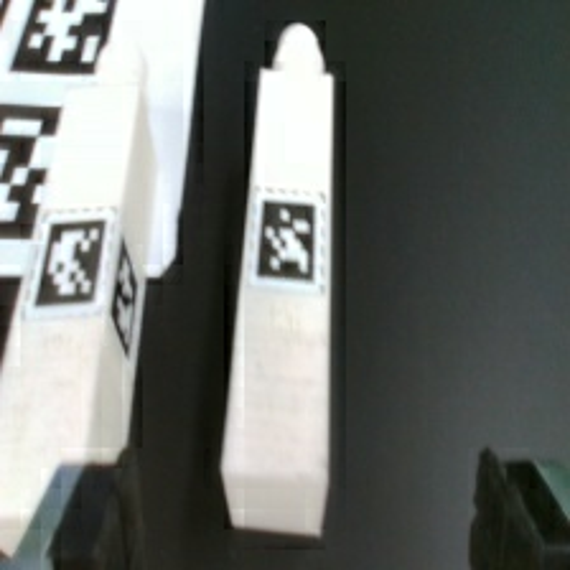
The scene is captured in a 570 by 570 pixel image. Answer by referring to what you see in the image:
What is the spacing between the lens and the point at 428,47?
0.227 meters

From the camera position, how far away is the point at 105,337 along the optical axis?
134mm

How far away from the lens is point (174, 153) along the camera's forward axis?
0.199m

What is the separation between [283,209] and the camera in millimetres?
147

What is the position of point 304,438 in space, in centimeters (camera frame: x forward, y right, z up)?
(11.6, 0.4, -2.6)

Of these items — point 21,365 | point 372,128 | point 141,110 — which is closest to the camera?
point 21,365

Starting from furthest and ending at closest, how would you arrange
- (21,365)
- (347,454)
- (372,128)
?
(372,128) > (347,454) > (21,365)

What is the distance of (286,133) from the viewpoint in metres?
0.159

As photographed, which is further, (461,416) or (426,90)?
(426,90)

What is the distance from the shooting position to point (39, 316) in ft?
0.437

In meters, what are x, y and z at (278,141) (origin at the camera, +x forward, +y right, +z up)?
(0.158, -0.004, 0.031)

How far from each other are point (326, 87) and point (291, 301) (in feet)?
0.199

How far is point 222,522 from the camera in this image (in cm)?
14.0

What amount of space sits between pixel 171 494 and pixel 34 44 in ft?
0.569

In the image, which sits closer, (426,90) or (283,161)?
(283,161)

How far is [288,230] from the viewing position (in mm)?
144

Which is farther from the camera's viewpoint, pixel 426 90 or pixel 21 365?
pixel 426 90

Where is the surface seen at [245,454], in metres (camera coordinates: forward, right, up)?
(0.115, -0.012, -0.028)

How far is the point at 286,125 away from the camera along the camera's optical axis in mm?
160

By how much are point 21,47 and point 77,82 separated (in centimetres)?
4.0

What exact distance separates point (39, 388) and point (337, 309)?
0.108m

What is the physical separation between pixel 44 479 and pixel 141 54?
12.0 cm
